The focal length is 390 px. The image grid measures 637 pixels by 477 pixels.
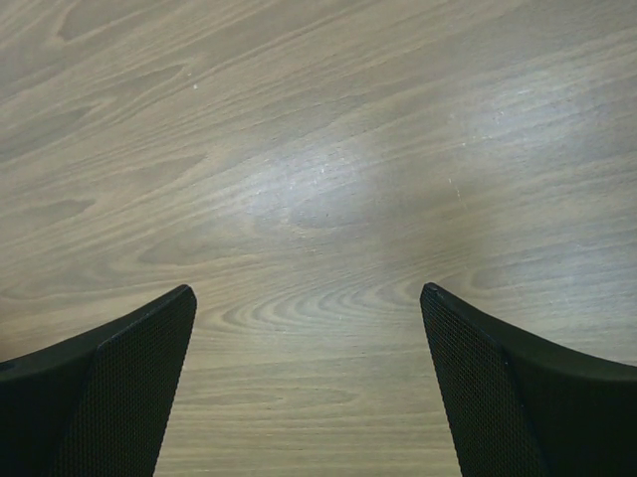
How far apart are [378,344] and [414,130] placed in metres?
0.153

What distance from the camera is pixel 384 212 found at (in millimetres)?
270

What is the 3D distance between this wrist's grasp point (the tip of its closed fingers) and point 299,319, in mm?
165

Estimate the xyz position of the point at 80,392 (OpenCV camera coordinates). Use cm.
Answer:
(-4.9, 3.1, 7.9)

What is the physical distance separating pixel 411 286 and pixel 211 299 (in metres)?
0.170

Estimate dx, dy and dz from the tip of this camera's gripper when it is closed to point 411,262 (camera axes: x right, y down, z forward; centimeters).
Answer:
(6.8, -0.4, 12.0)

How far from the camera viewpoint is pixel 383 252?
0.903ft

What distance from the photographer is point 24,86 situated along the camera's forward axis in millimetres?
373

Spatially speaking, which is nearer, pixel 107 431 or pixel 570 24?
pixel 107 431

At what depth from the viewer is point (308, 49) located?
0.887 ft

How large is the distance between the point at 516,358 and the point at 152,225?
328 millimetres

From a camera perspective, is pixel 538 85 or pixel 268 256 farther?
pixel 268 256

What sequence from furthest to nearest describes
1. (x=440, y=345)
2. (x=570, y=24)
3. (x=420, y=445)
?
(x=420, y=445), (x=570, y=24), (x=440, y=345)

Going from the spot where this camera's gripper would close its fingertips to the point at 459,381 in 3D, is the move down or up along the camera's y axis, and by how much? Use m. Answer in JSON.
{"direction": "down", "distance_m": 0.020}

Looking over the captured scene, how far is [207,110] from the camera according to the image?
0.306m

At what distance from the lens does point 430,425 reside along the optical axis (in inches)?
11.18

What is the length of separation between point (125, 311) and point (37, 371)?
334 millimetres

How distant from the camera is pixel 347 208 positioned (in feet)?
0.916

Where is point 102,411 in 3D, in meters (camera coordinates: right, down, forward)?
(-0.049, 0.038, 0.086)

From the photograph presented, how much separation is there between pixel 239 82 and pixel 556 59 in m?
0.210

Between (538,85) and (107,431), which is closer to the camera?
(107,431)

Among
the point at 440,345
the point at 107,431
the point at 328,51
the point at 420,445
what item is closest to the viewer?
the point at 107,431

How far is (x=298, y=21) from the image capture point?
0.885 feet

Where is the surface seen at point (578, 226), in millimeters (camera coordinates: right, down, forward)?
(154, -9, 231)

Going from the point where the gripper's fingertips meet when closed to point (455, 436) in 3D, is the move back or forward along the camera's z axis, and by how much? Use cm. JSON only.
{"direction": "back", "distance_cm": 3.6}

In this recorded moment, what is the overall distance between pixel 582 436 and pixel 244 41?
30.4 centimetres

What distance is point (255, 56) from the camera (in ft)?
0.935
